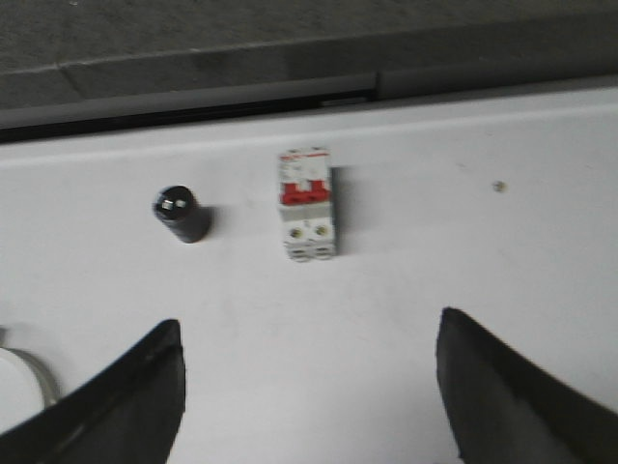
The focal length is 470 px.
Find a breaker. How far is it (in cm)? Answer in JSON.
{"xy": [305, 197], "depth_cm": 30.5}
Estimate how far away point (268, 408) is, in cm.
32.5
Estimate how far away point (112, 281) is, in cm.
37.0
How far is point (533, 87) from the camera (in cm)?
40.9
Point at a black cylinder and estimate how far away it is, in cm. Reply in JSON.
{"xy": [177, 208], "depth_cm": 34.0}
